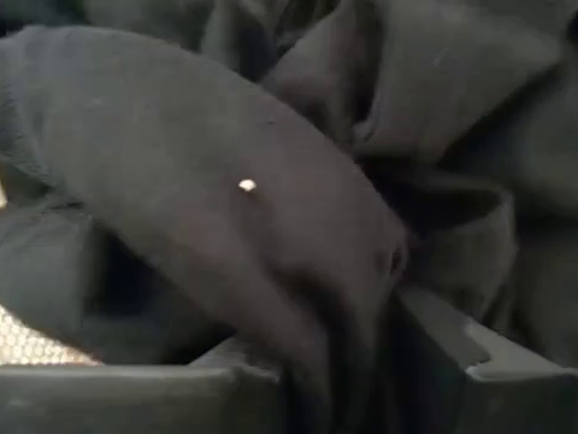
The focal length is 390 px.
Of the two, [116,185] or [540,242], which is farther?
[540,242]

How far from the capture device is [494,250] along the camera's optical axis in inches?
3.94

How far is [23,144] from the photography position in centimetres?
9.7

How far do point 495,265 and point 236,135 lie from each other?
75mm

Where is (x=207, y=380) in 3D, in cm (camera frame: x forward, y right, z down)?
(3.6, -0.7, 1.5)

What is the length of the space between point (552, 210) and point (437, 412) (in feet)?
0.257

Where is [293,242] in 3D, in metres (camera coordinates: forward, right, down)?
(0.078, 0.001, 0.005)

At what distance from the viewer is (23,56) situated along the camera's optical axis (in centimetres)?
9.6

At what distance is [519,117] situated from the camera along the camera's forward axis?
11.1 centimetres

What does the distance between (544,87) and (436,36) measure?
0.126ft

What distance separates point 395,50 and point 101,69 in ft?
0.232

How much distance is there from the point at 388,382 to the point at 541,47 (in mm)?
99

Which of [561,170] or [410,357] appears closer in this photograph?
[410,357]

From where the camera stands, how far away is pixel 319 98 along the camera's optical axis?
0.343ft

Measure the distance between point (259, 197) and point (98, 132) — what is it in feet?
0.121

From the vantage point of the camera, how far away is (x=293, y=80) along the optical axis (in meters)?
0.107

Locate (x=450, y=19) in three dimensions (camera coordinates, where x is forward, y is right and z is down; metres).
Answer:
(0.101, 0.043, -0.053)

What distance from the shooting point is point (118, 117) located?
0.084 metres

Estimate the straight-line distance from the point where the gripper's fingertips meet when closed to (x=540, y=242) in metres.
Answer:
0.061

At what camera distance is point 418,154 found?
0.105 metres

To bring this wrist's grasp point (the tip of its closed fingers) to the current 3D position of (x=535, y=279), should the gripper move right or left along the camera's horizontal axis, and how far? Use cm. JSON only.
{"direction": "right", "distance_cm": 5.8}

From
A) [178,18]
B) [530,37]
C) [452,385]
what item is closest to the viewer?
[452,385]

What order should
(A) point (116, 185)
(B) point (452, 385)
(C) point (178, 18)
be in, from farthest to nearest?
(C) point (178, 18)
(A) point (116, 185)
(B) point (452, 385)

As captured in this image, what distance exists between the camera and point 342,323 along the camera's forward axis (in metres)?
0.078

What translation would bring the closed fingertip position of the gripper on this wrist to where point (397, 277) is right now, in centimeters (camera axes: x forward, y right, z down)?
(-2.1, 0.7, -0.6)

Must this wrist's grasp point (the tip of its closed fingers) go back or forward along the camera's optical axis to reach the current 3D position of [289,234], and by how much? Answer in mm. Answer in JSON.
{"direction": "back", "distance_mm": 30}

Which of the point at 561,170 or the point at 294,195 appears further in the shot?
the point at 561,170
